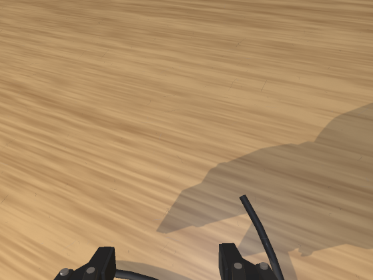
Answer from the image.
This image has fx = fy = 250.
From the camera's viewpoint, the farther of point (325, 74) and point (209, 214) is point (325, 74).
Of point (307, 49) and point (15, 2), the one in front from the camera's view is point (307, 49).
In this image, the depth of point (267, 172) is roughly 20.8 cm.
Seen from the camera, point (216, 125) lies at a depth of 23.6 cm.
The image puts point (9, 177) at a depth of 24.6 cm.
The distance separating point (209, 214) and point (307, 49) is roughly 19.6 cm.
